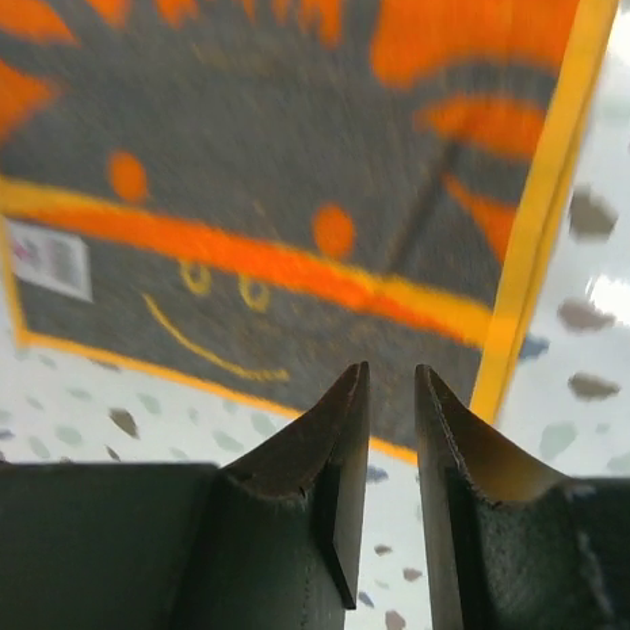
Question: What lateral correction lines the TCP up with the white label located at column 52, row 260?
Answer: left 16.8 cm

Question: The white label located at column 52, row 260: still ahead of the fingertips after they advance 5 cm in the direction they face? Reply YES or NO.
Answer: YES

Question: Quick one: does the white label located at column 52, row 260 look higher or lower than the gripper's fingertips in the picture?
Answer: higher

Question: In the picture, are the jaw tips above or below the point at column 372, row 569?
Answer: above

